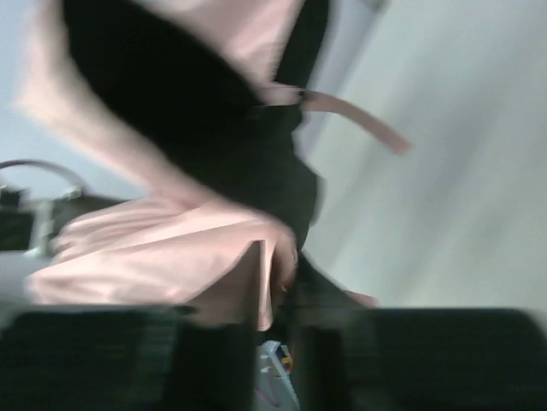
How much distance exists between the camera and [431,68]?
2.092ft

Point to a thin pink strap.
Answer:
[359, 120]

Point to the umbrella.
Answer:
[214, 120]

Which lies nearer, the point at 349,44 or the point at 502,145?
the point at 502,145

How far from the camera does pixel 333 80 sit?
0.886 m

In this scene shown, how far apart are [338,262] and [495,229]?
0.955 feet

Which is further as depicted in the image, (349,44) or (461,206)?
(349,44)

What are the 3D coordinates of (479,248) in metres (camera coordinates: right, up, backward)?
(0.276, -0.060, -0.450)

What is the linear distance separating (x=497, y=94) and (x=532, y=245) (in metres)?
0.247

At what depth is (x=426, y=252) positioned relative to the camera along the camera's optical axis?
51.4 centimetres

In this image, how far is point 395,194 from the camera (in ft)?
1.983

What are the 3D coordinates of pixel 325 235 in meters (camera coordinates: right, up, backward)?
(0.105, -0.065, -0.725)

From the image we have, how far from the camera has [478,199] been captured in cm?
47.7

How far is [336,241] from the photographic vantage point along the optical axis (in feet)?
2.262

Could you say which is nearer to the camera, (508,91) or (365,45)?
(508,91)

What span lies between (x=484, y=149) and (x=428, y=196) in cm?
10.6

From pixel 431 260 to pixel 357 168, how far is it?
275mm

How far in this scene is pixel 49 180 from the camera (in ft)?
2.324

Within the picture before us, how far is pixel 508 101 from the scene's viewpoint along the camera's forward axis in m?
0.492
